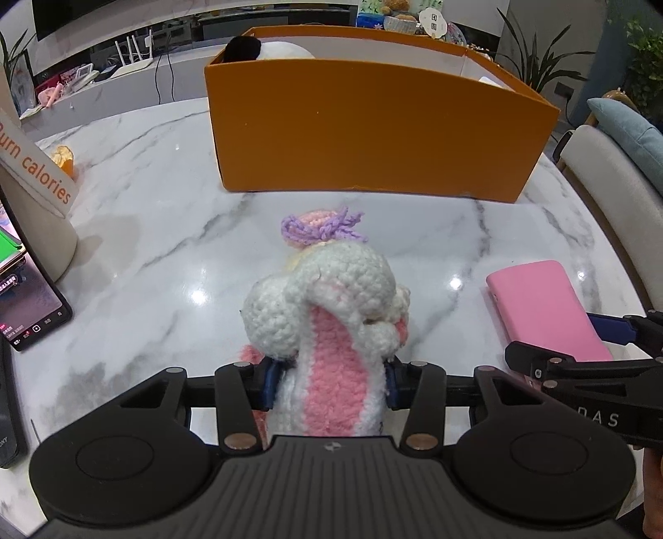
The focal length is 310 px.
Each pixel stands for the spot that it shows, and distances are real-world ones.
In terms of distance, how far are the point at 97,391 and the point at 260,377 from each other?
0.125 meters

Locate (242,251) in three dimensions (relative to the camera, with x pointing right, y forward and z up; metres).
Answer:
(-0.061, 0.205, 0.019)

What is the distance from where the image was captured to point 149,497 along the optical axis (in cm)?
3.8

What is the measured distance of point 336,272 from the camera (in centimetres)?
9.9

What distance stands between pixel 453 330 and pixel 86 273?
0.267 m

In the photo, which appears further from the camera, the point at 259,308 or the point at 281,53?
the point at 281,53

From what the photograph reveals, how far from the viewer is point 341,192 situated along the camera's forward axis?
0.812ft

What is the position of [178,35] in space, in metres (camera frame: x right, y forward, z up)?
(-0.654, 0.892, 1.034)

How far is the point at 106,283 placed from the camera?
18.1cm

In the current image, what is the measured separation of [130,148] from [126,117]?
0.134m

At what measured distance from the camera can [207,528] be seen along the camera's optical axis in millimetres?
34

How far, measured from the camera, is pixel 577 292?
0.677 ft

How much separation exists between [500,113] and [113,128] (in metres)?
0.476

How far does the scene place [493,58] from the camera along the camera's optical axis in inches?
40.39

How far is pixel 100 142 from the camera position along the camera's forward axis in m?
0.306

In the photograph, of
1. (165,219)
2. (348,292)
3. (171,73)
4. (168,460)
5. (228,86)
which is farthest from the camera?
(171,73)

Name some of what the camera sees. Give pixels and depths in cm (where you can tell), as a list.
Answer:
- black-and-white plush [269,48]: 18.3 cm
- lit phone [29,307]
- case [547,307]: 17.3 cm
- tall orange box [373,133]: 20.4 cm
- crocheted white bunny toy [327,290]: 9.7 cm
- marble table [166,257]: 19.8 cm

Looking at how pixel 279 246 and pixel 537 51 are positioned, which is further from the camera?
pixel 537 51
